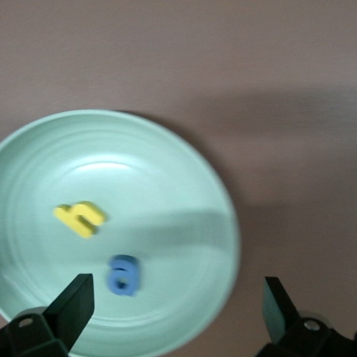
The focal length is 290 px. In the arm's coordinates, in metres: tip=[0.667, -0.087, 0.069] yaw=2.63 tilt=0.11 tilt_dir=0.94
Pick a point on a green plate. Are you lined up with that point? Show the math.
Green plate: at (202, 186)
Where the gripper would land: (185, 243)
Gap right in the picture ≈ 0.015 m
Gap up in the picture ≈ 0.050 m
Picture right, in the arm's axes = (cos(yaw), sin(yaw)) = (cos(2.63), sin(2.63)) = (-0.872, 0.490)
Picture up, in the arm's axes = (-sin(yaw), cos(yaw)) = (-0.490, -0.872)
Move = gap right * picture right + gap up * picture up = 0.015 * (-0.872, 0.490) + 0.050 * (-0.490, -0.872) = (-0.038, -0.036) m
New position = tip + move = (0.667, -0.087) + (-0.038, -0.036) = (0.629, -0.123) m
Length of the move = sqrt((-0.038)^2 + (-0.036)^2) = 0.052 m
Lined up (within 0.02 m)? 0.052 >= 0.02, so no
